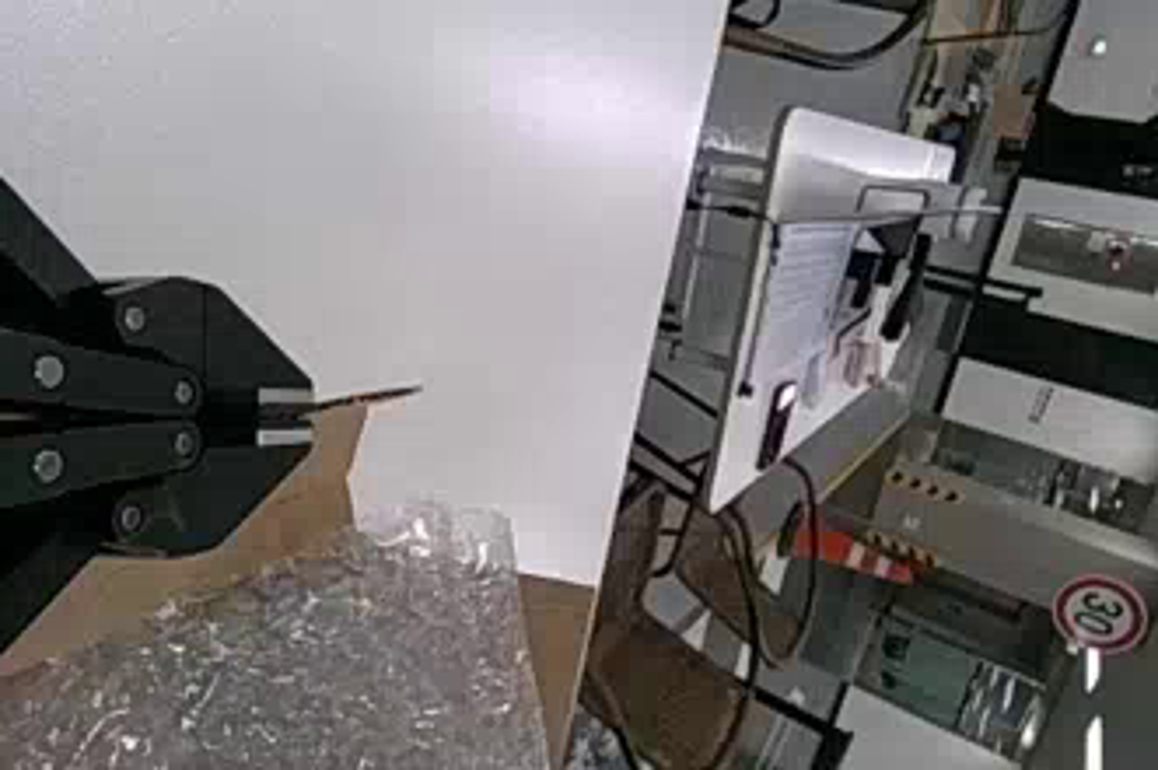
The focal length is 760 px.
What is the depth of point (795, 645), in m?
2.063
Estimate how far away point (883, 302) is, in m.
1.318
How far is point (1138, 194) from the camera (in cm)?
834.7
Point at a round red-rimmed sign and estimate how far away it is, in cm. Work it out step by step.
Pixel: (1096, 603)
Opposite edges: (1088, 647), (1114, 578)
Apparent span = √((1114 − 1088)² + (647 − 578)²) = 74 px
Real span ≈ 43.2 cm
Distance = focal length × real span ÷ apparent span = 760 × 43.2 ÷ 74 = 443.7 cm
